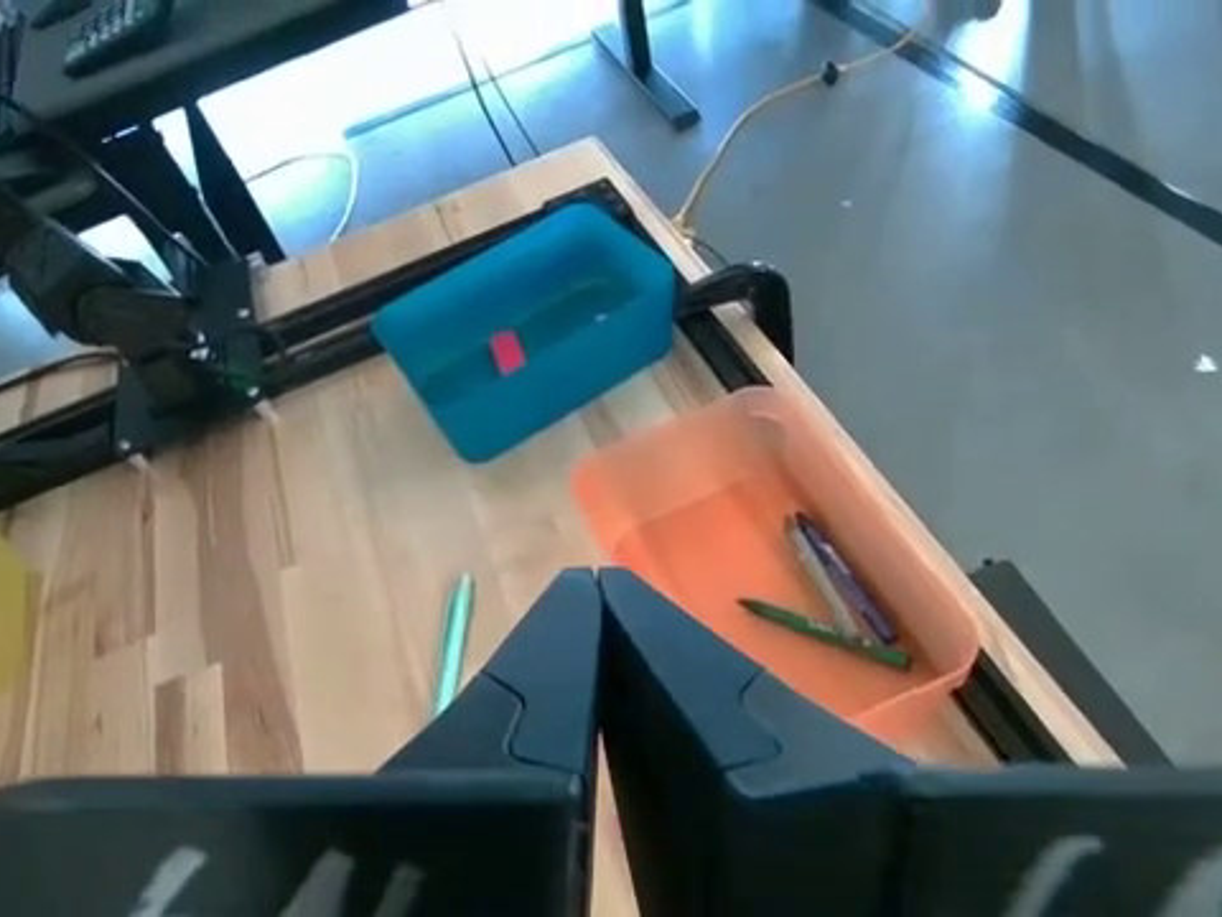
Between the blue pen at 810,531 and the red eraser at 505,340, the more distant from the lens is the red eraser.
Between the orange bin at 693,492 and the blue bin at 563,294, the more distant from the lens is the blue bin.
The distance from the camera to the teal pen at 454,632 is 47.8 cm.
